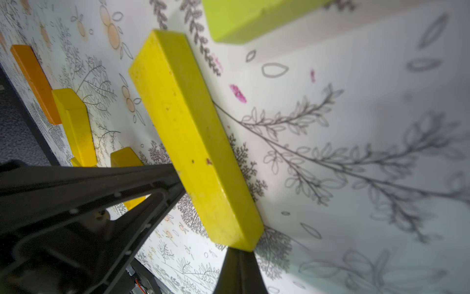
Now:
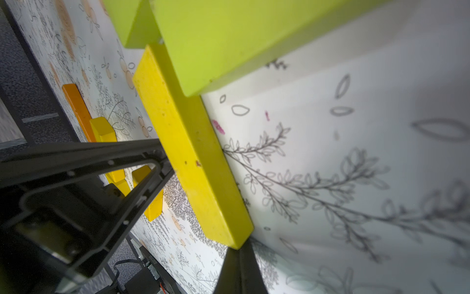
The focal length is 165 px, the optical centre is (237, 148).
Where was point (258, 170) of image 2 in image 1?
[286, 146]
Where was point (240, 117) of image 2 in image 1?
[273, 80]
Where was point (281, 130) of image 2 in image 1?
[329, 93]
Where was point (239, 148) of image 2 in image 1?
[263, 120]
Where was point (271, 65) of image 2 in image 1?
[332, 5]
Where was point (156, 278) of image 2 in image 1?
[130, 274]
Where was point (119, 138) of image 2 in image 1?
[92, 115]
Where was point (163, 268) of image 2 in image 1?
[140, 263]
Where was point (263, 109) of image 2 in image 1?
[308, 68]
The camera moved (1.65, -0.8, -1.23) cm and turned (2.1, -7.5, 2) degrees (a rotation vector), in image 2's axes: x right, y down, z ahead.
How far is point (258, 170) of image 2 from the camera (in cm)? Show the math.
Match in image 1: (286, 146)
Lens distortion: small
Without the rotation = (286, 146) rotated by (-2.1, 7.5, -2) degrees = (311, 150)
Shift in x = 311 − 258 = 53 px
Pixels from centre = 311 − 237 = 74 px
Depth = (focal length × move right − pixels from centre × move ahead) ÷ shift = (165 × 1.65 − 74 × (-1.23)) ÷ 53 = (272.25 − (-91.02)) ÷ 53 = 363.27 ÷ 53 = 6.9 cm
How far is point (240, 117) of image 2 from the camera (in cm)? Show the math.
Match in image 1: (273, 80)
Lens distortion: small
Without the rotation = (273, 80) rotated by (-2.1, 7.5, -2) degrees = (293, 83)
Shift in x = 293 − 240 = 53 px
Pixels from centre = 293 − 237 = 56 px
Depth = (focal length × move right − pixels from centre × move ahead) ÷ shift = (165 × 1.65 − 56 × (-1.23)) ÷ 53 = (272.25 − (-68.88)) ÷ 53 = 341.13 ÷ 53 = 6.4 cm
